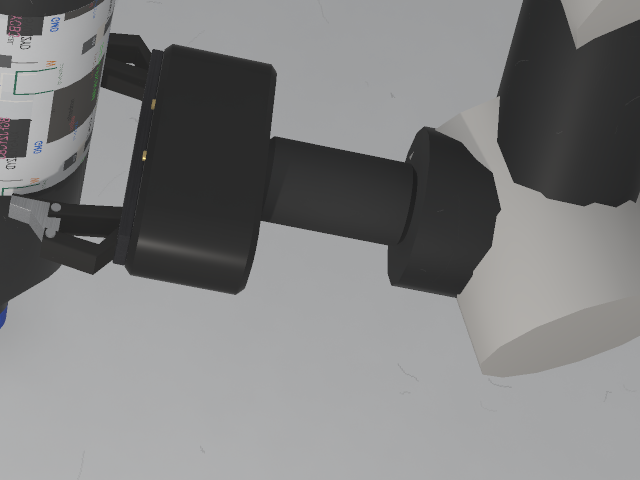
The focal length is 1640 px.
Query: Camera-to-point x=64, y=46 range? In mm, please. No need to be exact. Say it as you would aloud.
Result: six hundred ninety-eight millimetres
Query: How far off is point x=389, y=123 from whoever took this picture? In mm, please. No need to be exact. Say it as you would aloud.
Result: nine hundred eighty-nine millimetres
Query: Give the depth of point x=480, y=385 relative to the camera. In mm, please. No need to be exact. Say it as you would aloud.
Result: nine hundred thirty-four millimetres
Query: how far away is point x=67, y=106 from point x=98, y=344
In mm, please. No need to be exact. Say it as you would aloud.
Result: two hundred twenty-six millimetres
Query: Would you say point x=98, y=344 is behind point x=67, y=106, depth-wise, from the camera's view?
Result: yes
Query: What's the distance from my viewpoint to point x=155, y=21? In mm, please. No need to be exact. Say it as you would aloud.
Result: one thousand one millimetres
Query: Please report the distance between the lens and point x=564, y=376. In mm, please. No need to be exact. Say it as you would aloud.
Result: nine hundred forty millimetres
